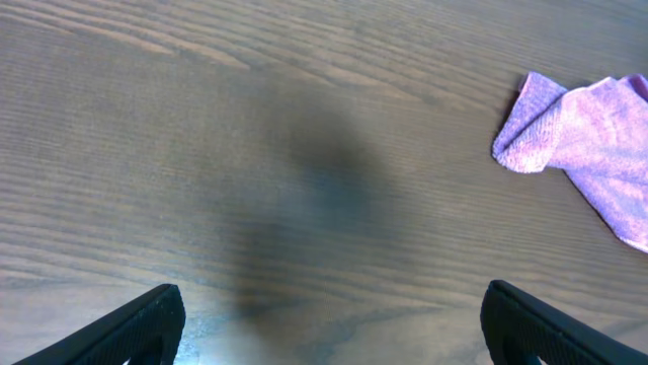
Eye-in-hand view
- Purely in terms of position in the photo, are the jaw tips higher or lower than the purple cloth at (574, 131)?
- Lower
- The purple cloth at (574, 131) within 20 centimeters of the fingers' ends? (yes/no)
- No
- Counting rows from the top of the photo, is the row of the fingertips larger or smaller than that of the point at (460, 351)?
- Smaller
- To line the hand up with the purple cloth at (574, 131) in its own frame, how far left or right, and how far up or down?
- 24.9 centimeters to the right; 2.5 centimeters down
